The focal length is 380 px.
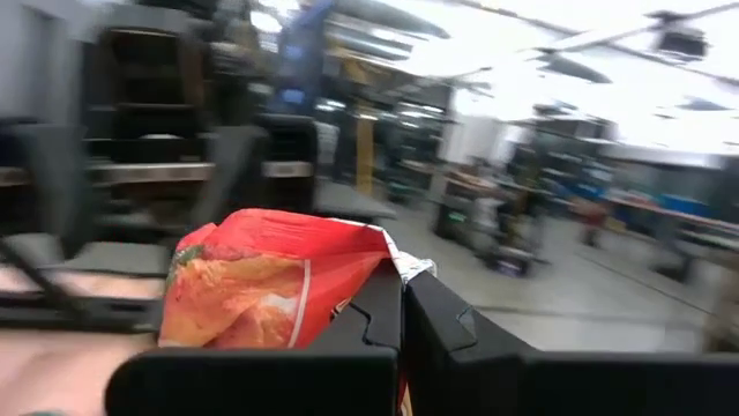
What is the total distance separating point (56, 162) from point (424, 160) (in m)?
4.462

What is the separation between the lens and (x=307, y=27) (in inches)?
37.19

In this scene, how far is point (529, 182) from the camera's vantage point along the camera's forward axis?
3635 mm

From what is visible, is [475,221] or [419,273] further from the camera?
[475,221]

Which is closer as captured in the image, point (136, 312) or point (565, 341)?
point (136, 312)

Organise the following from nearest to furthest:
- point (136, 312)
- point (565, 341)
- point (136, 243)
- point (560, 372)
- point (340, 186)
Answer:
point (560, 372)
point (136, 312)
point (136, 243)
point (340, 186)
point (565, 341)

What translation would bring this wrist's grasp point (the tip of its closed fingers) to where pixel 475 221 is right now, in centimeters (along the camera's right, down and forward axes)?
(111.3, 11.3, 374.1)

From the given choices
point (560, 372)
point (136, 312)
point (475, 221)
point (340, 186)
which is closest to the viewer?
point (560, 372)

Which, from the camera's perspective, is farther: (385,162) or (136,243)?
(385,162)

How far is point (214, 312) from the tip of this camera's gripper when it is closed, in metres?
0.056

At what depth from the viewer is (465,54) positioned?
14.108 feet

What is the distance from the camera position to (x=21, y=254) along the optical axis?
457 mm

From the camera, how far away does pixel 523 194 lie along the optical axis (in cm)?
362.9

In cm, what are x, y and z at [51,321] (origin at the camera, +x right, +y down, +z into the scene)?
(-41.1, 14.8, 48.7)

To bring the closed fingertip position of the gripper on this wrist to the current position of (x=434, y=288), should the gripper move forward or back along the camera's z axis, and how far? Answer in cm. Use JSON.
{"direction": "back", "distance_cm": 2.5}

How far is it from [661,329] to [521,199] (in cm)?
148.7

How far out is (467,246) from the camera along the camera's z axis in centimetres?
388.3

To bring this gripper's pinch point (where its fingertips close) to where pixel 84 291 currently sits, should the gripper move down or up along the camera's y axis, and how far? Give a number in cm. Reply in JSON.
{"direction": "down", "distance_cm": 10.7}

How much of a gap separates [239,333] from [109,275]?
65.9 cm

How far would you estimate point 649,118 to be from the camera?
4.116 meters

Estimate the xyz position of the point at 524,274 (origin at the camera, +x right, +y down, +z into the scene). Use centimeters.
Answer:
(144.0, 59.7, 338.5)

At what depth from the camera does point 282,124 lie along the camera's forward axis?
0.245 meters

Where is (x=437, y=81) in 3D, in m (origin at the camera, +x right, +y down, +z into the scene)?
(0.844, -1.498, 4.427)

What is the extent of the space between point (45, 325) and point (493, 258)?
340.8cm

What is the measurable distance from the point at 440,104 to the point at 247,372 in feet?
15.364

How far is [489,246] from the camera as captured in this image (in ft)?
11.650

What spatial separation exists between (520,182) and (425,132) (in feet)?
4.352
